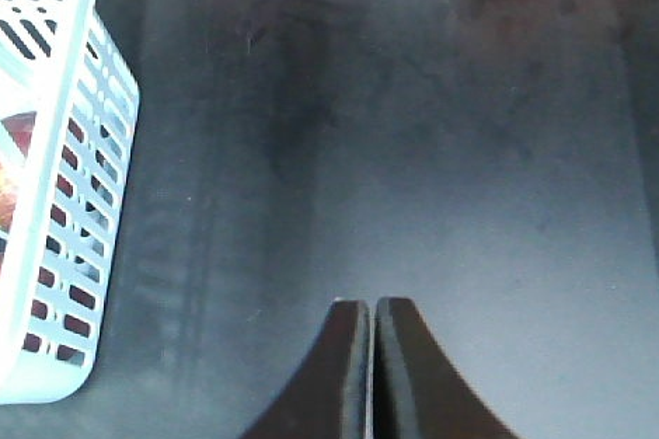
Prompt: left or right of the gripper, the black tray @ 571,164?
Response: Right

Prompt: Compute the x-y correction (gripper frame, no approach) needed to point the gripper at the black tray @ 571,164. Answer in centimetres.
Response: 13.5 centimetres to the right, 8.6 centimetres down

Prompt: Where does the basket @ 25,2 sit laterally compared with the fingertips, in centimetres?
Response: 20.2 centimetres to the left

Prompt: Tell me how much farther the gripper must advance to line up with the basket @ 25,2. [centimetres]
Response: Around 33.6 centimetres

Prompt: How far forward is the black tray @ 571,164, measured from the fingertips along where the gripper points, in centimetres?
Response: Around 32.8 centimetres

